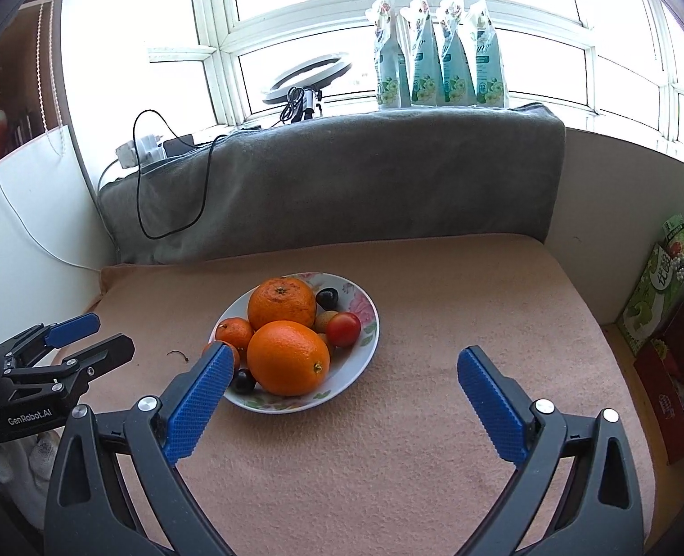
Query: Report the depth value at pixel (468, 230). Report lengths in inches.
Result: Roughly 14.3 inches.
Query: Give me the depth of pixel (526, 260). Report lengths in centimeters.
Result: Close to 31.3 centimeters.
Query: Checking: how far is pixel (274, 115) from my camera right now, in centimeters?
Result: Around 98.5 centimeters.
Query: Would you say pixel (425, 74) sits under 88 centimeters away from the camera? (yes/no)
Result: yes
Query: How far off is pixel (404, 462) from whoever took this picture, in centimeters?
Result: Close to 17.2 centimeters.
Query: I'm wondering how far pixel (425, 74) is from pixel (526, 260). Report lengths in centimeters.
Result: Just about 35.1 centimeters.
